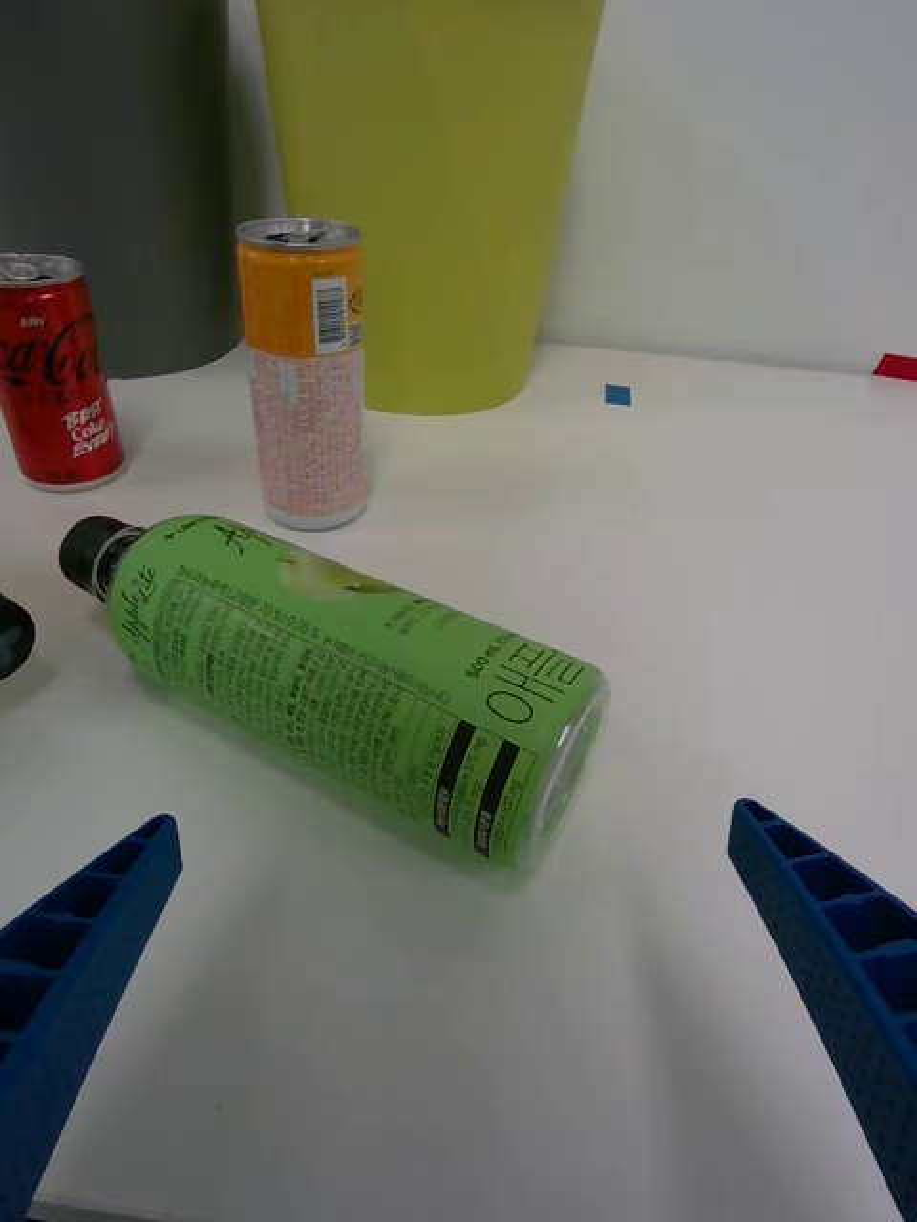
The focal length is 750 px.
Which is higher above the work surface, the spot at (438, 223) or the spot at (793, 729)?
the spot at (438, 223)
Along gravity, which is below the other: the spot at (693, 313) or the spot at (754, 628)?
the spot at (754, 628)
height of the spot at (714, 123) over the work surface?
roughly 16.4 cm
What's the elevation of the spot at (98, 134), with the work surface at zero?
roughly 14.6 cm
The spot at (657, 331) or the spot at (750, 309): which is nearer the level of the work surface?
the spot at (657, 331)
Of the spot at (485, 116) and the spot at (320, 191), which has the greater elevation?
the spot at (485, 116)
